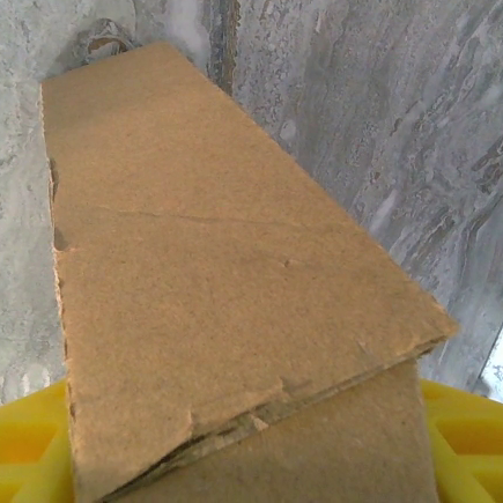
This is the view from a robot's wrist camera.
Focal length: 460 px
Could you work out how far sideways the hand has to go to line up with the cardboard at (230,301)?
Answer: 0.1 inches to the left
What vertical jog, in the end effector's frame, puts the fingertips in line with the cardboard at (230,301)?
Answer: 1.2 inches up
